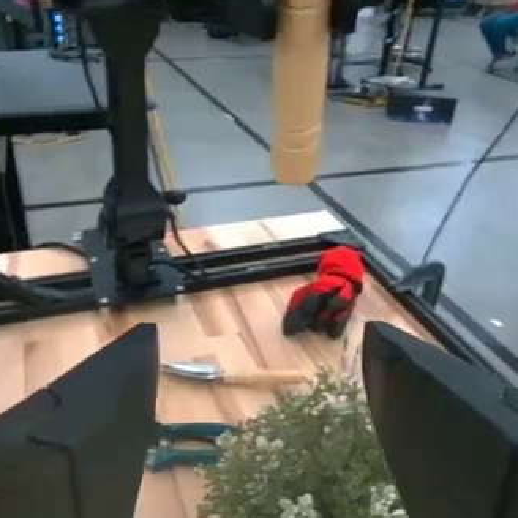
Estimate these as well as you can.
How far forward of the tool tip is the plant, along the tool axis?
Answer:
About 12.7 centimetres.
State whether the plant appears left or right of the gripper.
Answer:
Right.
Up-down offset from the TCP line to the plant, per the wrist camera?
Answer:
16.2 centimetres down.
